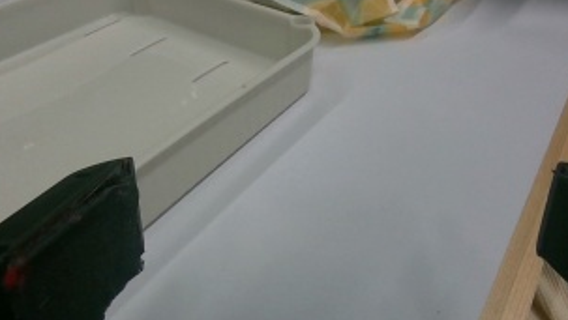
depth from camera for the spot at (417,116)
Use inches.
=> Approx. 10.0 inches.
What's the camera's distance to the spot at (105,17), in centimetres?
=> Approx. 34.4 centimetres.
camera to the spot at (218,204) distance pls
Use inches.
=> Approx. 8.1 inches.
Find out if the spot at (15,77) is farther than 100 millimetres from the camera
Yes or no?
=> Yes.
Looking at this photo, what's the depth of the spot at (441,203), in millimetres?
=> Approx. 203 millimetres.
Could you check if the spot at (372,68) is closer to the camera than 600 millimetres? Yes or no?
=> Yes.
